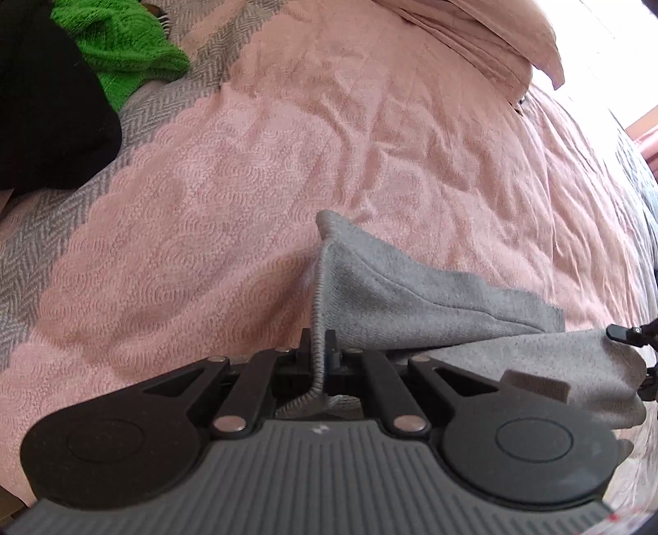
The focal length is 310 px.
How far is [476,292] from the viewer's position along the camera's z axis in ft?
0.77

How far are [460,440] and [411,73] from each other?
44.5cm

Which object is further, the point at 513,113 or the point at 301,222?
the point at 513,113

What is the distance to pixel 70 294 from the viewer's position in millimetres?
168

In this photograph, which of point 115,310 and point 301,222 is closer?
point 115,310

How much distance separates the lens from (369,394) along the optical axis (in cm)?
8.0

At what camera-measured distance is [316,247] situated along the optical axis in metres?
0.24

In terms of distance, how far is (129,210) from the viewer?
20.5 cm

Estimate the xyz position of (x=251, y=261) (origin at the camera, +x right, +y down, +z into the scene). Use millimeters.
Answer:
(-53, -4, 229)

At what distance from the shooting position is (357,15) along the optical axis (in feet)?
1.22

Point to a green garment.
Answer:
(123, 45)

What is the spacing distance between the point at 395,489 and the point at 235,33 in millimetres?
435

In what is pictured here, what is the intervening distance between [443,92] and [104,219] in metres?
0.44

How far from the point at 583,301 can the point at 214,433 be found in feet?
1.67

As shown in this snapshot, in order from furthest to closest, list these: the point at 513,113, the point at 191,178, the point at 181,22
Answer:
the point at 513,113
the point at 181,22
the point at 191,178

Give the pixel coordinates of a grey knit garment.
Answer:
[411, 288]

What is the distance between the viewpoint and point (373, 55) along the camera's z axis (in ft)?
1.14

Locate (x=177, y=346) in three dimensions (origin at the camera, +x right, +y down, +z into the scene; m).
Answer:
(-0.102, 0.057, 0.195)

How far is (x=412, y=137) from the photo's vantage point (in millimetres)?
320
